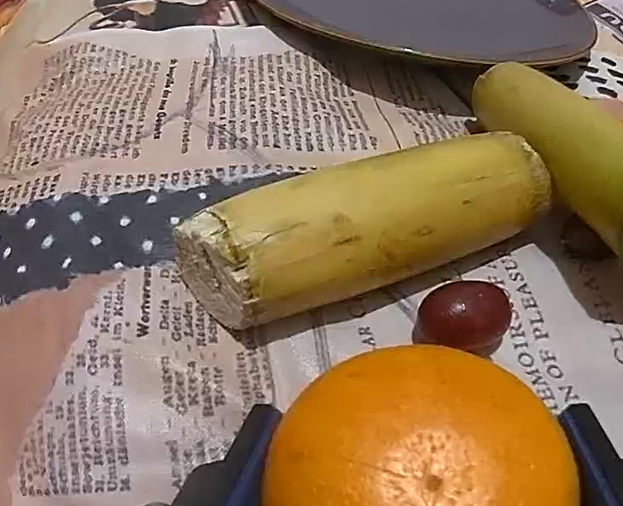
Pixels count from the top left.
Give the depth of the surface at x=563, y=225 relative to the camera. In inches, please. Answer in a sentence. In camera coordinates, the surface at x=563, y=225 has a depth of 6.7 in.
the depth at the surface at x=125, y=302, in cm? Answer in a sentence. From the viewpoint of this photo, the surface at x=125, y=302 is 14.0 cm away.
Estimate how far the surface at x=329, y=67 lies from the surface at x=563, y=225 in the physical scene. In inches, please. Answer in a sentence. From the surface at x=563, y=225 to the surface at x=329, y=67 it is 4.8 in.
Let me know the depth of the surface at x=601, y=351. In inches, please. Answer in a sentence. In this image, the depth of the surface at x=601, y=351 is roughly 5.4 in.
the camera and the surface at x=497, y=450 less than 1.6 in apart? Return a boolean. False
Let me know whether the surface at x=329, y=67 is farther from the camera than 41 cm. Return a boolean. False
